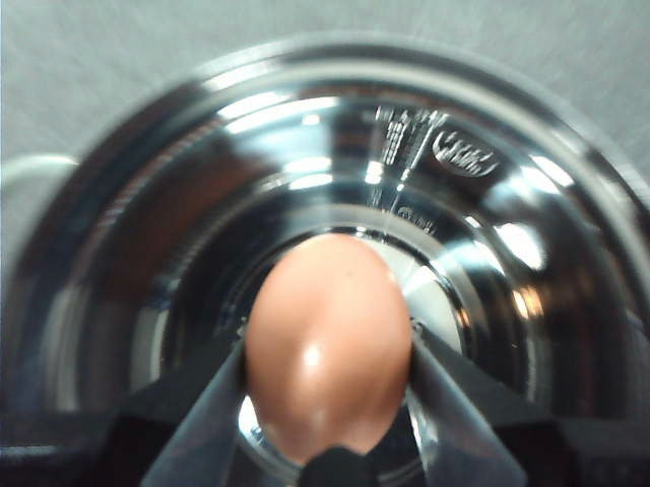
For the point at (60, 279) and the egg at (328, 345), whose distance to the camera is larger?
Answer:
point at (60, 279)
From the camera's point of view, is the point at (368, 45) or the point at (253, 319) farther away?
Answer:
point at (368, 45)
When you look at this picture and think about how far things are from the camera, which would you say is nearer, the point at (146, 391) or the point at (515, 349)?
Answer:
point at (146, 391)
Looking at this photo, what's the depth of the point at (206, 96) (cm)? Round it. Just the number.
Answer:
17
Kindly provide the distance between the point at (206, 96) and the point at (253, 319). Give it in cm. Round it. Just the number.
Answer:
10
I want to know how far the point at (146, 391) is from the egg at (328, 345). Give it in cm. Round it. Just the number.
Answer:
4
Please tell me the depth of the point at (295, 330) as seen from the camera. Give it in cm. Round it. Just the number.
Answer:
10
